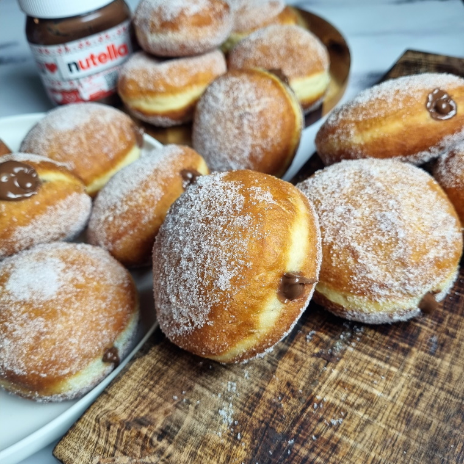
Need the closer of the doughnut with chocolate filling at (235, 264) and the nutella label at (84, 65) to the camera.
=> the doughnut with chocolate filling
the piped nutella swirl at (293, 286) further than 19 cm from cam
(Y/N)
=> Y
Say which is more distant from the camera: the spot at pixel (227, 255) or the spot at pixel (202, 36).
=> the spot at pixel (202, 36)
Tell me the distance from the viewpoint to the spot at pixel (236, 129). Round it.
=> about 38 cm
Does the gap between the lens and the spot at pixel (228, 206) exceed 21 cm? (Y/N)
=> Y
